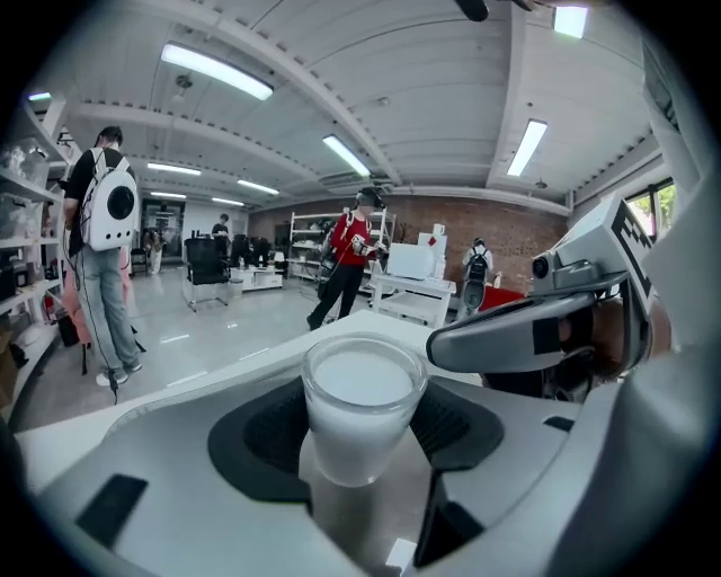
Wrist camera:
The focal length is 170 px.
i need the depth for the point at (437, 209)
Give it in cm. ~336.3cm
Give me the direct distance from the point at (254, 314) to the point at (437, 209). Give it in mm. ~4011mm
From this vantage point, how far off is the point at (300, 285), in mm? ~4042mm
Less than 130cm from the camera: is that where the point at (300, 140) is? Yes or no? No
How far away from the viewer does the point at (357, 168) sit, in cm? ~269.0cm
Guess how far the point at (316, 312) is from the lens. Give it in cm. ~172.8cm
